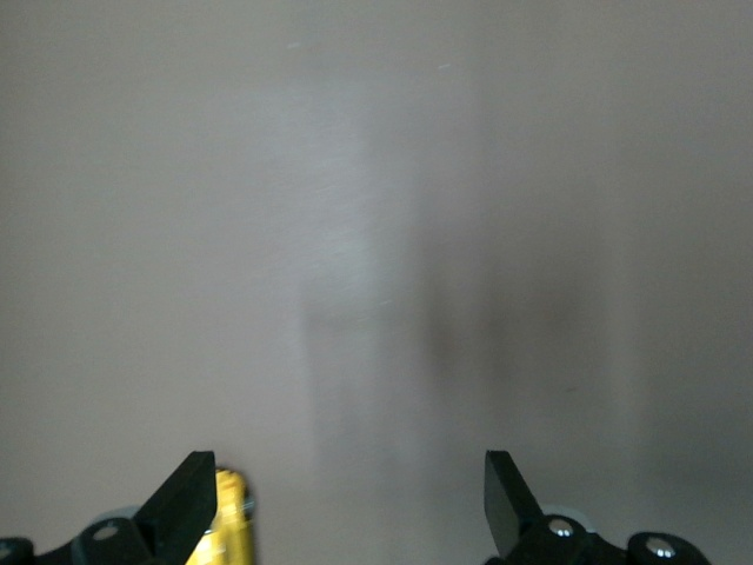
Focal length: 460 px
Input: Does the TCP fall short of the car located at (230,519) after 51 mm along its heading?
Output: yes
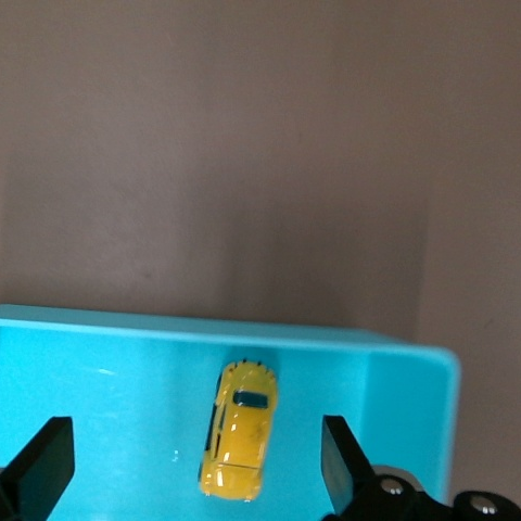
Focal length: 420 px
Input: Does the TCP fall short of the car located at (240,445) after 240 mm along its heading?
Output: no
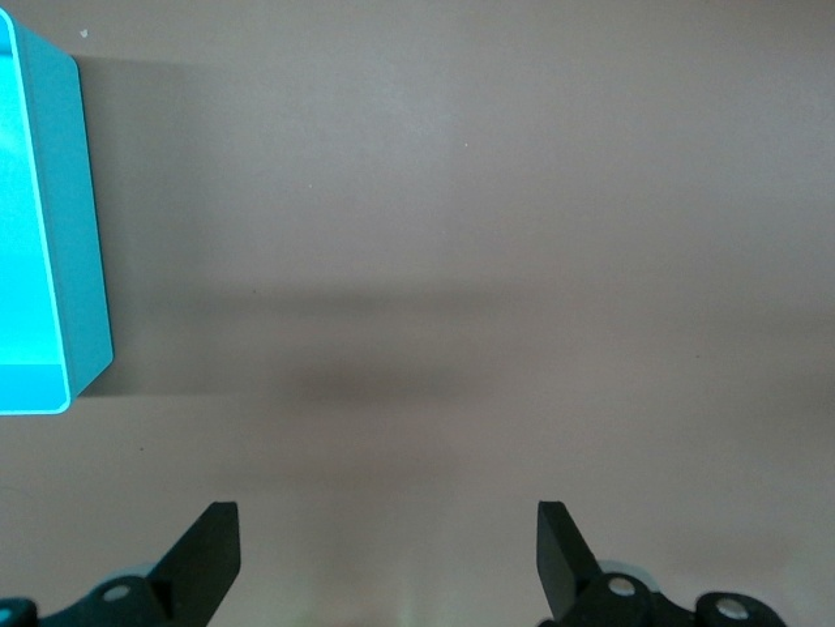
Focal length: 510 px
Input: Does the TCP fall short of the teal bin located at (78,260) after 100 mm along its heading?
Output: yes
